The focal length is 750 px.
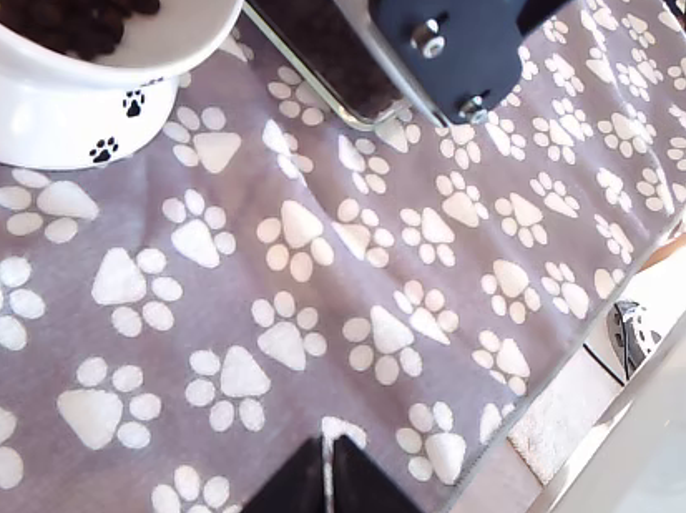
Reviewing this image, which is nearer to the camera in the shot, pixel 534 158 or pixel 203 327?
pixel 203 327

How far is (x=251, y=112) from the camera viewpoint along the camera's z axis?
0.324m

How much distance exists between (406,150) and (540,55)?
177 mm

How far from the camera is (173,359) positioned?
0.251 meters

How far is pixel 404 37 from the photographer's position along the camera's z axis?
169mm

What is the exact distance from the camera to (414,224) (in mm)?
355

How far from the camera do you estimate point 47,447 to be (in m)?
0.215

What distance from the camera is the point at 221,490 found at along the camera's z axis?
23.9 centimetres

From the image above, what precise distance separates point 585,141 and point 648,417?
0.184 meters

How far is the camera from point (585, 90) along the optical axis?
1.689 ft

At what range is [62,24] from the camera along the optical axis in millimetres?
243

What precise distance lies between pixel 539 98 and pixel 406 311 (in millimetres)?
216

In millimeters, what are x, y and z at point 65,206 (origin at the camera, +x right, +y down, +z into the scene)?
(-95, -17, 254)

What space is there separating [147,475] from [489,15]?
0.162 metres

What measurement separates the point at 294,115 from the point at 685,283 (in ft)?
6.402

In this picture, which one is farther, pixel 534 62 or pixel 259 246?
pixel 534 62

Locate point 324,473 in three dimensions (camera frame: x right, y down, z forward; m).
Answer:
(-0.003, 0.034, 0.115)

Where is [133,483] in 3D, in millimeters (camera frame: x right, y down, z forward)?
(-64, 70, 224)

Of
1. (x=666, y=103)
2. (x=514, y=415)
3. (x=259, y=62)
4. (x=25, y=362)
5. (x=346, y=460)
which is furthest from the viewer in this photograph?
(x=666, y=103)

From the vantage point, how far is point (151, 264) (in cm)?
26.3

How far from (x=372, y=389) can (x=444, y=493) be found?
0.048 meters

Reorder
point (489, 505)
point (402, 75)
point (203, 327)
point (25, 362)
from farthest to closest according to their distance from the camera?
point (489, 505) > point (203, 327) > point (25, 362) > point (402, 75)

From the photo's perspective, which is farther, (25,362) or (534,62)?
(534,62)
